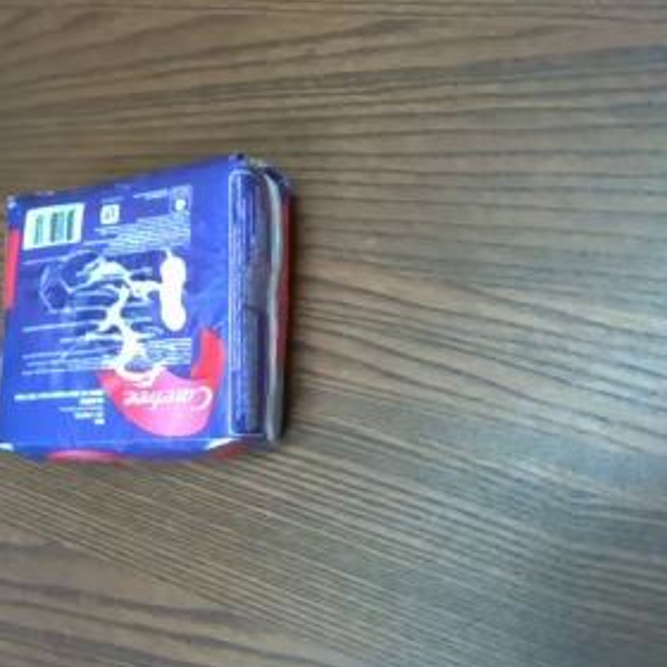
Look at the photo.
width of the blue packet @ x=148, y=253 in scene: 12.7cm
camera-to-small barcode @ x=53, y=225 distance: 34.4cm
